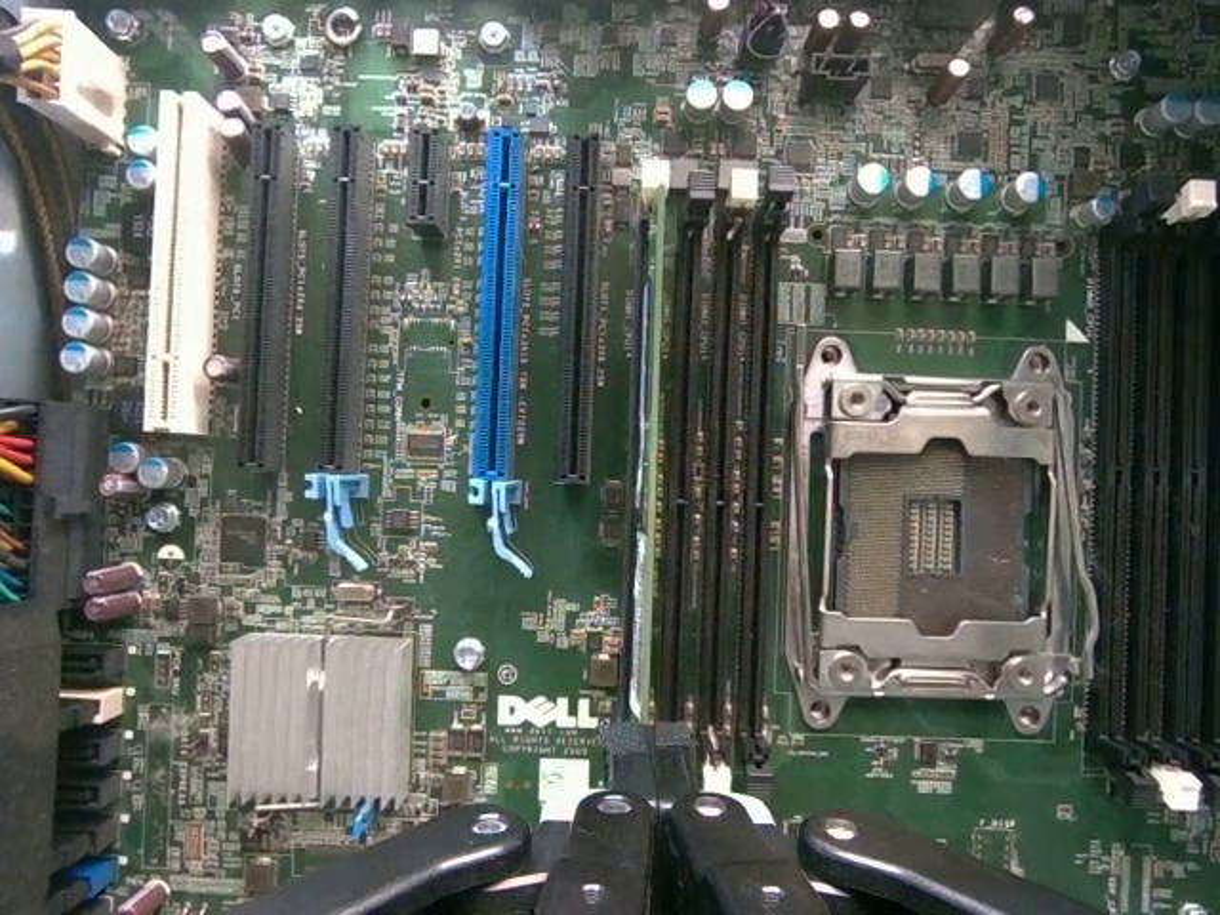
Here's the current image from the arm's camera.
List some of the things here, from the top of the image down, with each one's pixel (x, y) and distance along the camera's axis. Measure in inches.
- green computer motherboard: [506, 462], 7.7 in
- silver metal heatsink: [313, 719], 7.6 in

